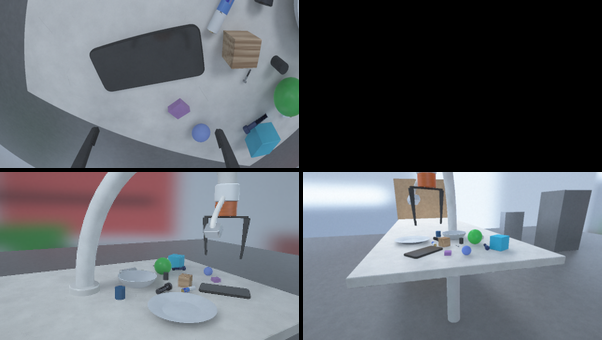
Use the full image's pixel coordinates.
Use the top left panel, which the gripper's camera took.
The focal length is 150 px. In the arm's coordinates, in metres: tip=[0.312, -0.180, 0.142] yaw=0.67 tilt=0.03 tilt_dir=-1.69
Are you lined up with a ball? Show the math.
Ball: pixel (201, 132)
Where the gripper would land: (159, 72)
Offset right in the image ≈ 0.073 m
Offset up in the image ≈ -0.103 m
Image right, in the arm's axes = (cos(yaw), sin(yaw)) = (cos(0.67), sin(0.67)) = (0.784, 0.621)
Image up, in the arm's axes = (-sin(yaw), cos(yaw)) = (-0.621, 0.784)
Move = offset right · image right + offset up · image up = 0.073 · (0.784, 0.621) + (-0.103) · (-0.621, 0.784) = (0.121, -0.035) m
Goal = tip + move = (0.312, -0.180) + (0.121, -0.035) = (0.433, -0.215) m
Distance to move = √(0.121² + (-0.035)²) = 0.126 m
Lined up (within 0.02 m)? 0.126 ≥ 0.02, so no
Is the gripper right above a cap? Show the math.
Cap: pixel (279, 65)
Where the gripper would land: (159, 72)
Offset right in the image ≈ 0.176 m
Offset up in the image ≈ 0.029 m
Image right, in the arm's axes = (cos(yaw), sin(yaw)) = (cos(0.67), sin(0.67)) = (0.784, 0.621)
Image up, in the arm's axes = (-sin(yaw), cos(yaw)) = (-0.621, 0.784)
Move = offset right · image right + offset up · image up = 0.176 · (0.784, 0.621) + 0.029 · (-0.621, 0.784) = (0.120, 0.132) m
Goal = tip + move = (0.312, -0.180) + (0.120, 0.132) = (0.432, -0.048) m
Distance to move = √(0.120² + 0.132²) = 0.178 m
Lined up (within 0.02 m)? 0.178 ≥ 0.02, so no
